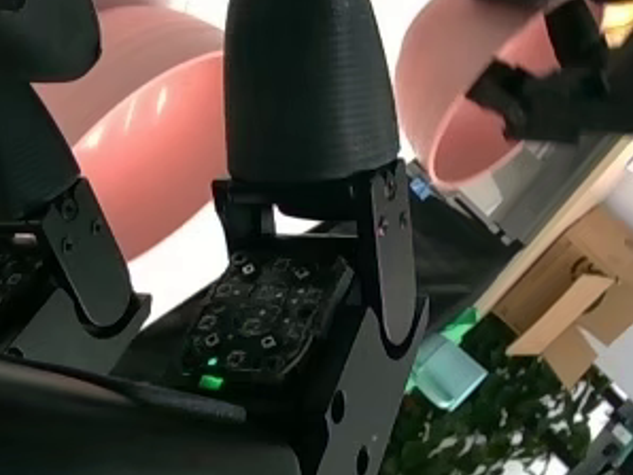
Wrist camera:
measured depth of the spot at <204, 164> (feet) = 1.2
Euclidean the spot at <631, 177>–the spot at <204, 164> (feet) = 6.7
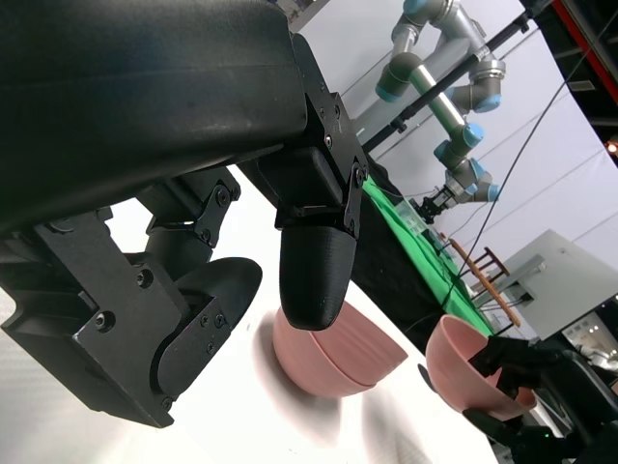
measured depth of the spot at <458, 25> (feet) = 5.4
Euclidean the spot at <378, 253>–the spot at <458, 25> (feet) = 4.0
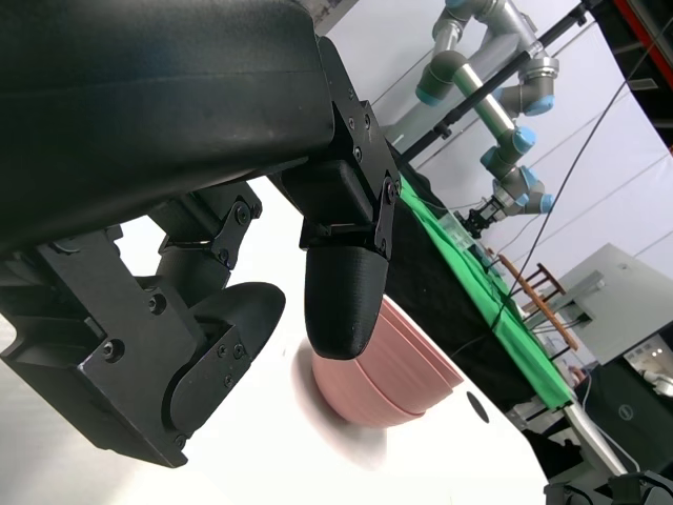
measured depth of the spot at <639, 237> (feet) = 7.2
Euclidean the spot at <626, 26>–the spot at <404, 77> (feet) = 10.1
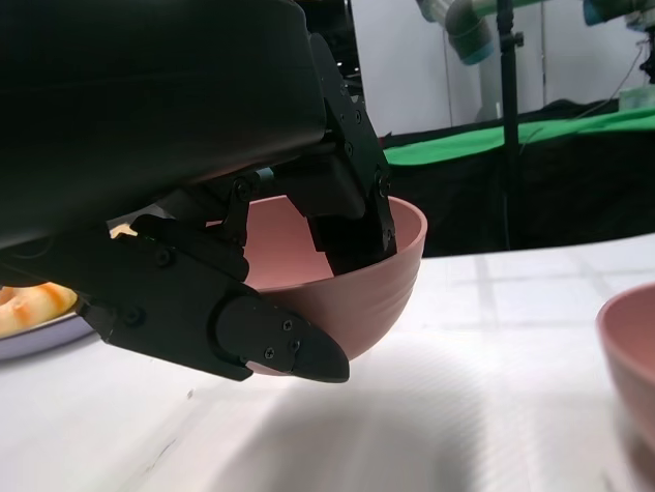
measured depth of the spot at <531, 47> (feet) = 5.5
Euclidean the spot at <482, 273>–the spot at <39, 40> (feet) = 1.4
